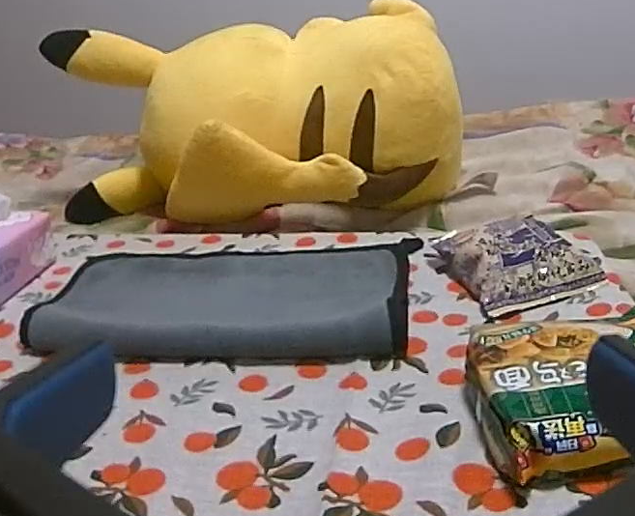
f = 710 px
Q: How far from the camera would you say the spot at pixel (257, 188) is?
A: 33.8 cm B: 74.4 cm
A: B: 74.4 cm
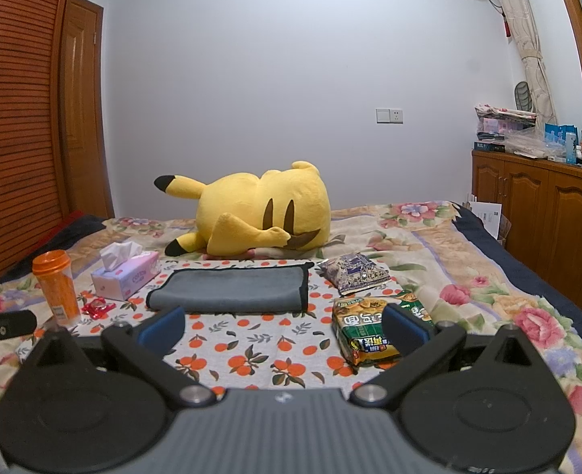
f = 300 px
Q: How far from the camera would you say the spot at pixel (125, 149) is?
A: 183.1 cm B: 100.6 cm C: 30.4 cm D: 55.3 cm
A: A: 183.1 cm
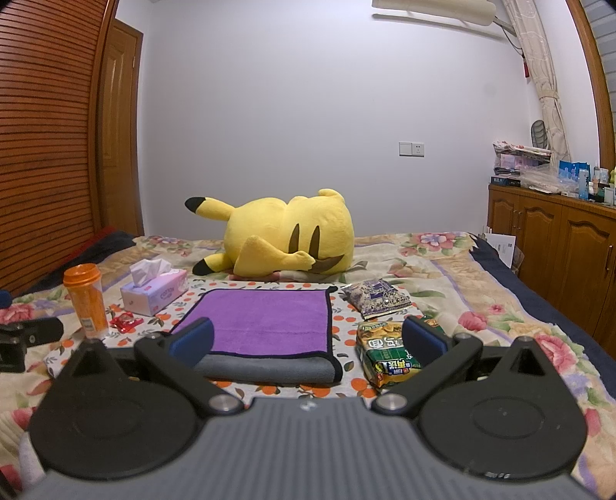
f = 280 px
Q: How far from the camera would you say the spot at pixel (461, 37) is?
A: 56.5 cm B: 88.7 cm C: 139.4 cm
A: C: 139.4 cm
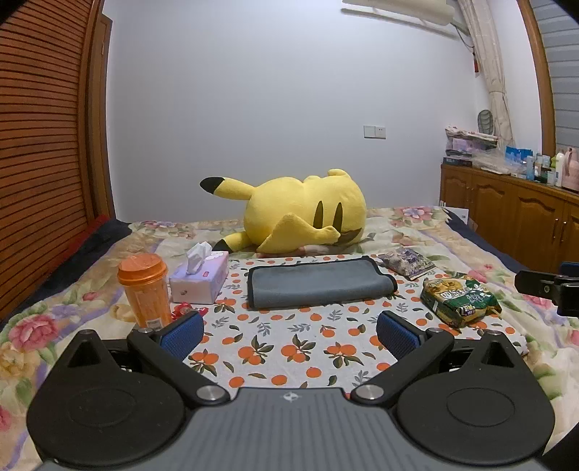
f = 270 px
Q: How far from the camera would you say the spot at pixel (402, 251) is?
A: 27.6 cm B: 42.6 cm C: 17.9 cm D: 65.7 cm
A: D: 65.7 cm
